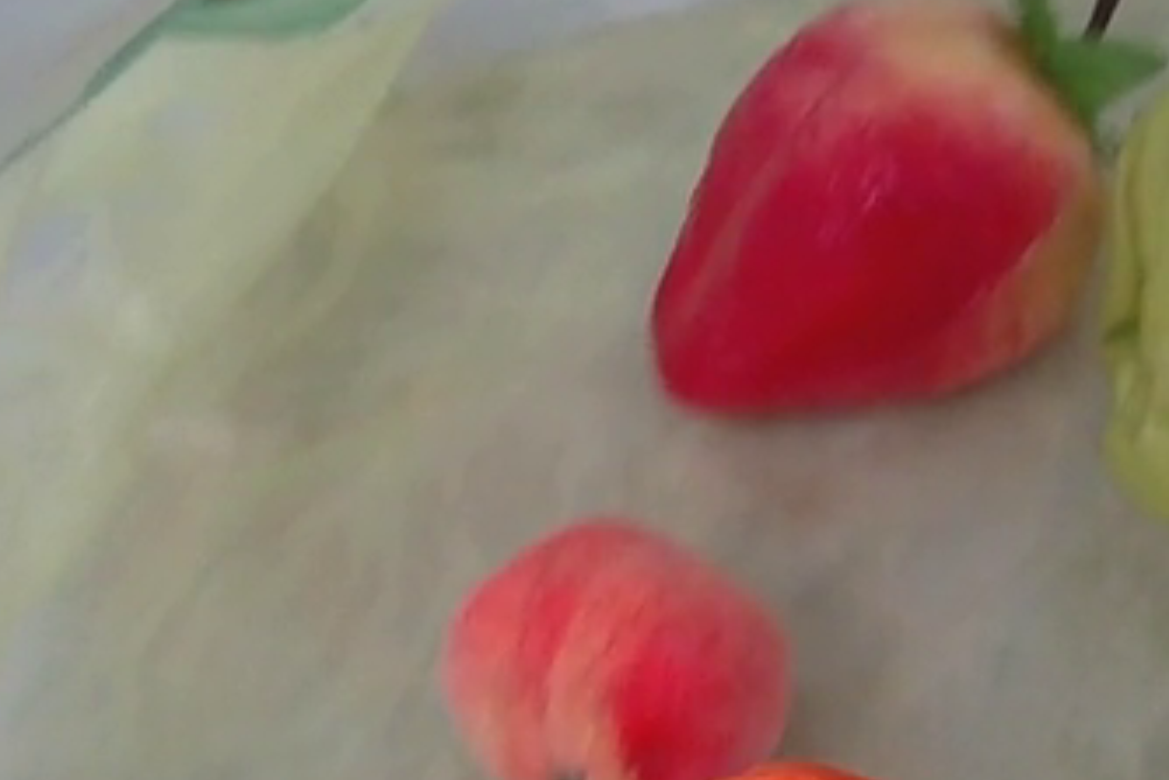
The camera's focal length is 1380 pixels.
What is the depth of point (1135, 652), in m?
0.184
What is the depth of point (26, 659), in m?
0.234
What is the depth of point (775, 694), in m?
0.180
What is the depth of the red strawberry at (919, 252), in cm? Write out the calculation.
Physical size ≈ 5.8 cm
Opposite edges: (850, 4), (958, 388)
Apparent size = √((958 - 850)² + (388 - 4)²) = 399 px
Distance = focal length × physical size / apparent size = 1380 × 5.8 / 399 = 20.1 cm
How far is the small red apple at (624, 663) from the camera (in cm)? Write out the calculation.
Physical size ≈ 4.0 cm
Opposite edges: (471, 743), (751, 598)
Apparent size = √((751 - 471)² + (743 - 598)²) = 315 px
Distance = focal length × physical size / apparent size = 1380 × 4.0 / 315 = 17.5 cm
